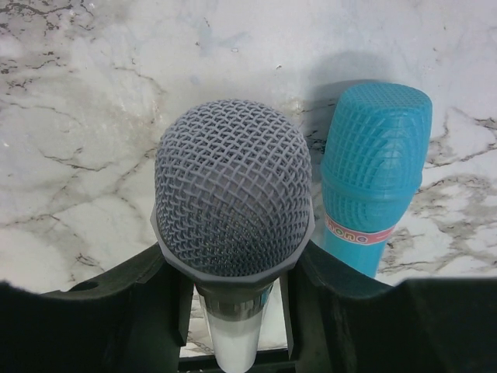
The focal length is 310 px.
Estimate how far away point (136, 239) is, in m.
0.186
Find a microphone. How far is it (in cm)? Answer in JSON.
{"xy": [378, 136], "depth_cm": 11.8}
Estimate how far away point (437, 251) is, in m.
0.218
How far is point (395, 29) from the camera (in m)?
0.134
